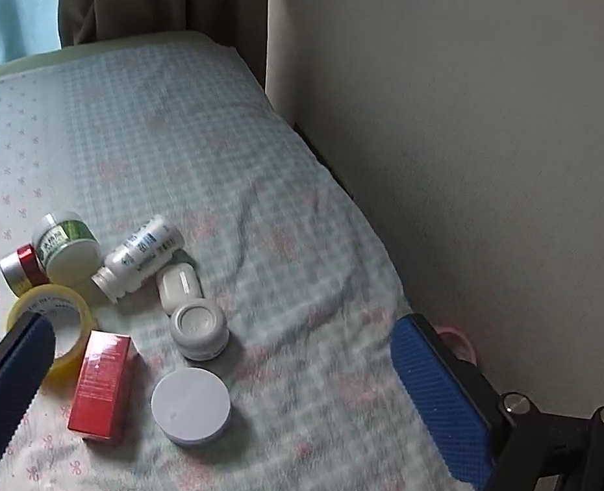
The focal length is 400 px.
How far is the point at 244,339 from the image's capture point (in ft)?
1.301

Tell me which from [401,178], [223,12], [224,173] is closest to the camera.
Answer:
[224,173]

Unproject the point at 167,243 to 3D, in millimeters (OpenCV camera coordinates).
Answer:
(-142, -1, 407)

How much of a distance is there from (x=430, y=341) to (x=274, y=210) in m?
0.407

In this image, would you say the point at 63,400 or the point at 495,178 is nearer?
the point at 63,400

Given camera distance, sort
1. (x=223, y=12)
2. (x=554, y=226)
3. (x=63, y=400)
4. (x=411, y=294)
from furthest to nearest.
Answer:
(x=223, y=12) → (x=411, y=294) → (x=554, y=226) → (x=63, y=400)

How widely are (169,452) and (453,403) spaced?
314 mm

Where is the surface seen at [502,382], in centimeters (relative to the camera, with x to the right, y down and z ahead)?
(30.6, 20.5, 51.6)

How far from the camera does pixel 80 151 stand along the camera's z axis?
507 millimetres

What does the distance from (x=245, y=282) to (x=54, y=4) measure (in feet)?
2.990

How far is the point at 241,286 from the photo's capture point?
433 millimetres

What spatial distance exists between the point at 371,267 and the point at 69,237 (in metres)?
0.348

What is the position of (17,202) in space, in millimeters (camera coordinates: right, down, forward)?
(-377, -51, 433)

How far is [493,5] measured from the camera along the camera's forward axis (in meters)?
0.373

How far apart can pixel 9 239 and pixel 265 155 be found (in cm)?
37.7

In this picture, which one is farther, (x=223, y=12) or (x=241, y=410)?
(x=223, y=12)

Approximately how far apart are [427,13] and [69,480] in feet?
2.270

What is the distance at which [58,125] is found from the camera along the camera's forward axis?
0.531 meters

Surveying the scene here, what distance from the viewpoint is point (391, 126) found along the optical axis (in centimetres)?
62.3

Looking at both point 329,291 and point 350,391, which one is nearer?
point 350,391

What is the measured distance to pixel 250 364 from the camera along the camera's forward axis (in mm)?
380

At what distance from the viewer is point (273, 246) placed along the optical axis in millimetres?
470

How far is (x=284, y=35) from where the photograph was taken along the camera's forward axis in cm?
81.6
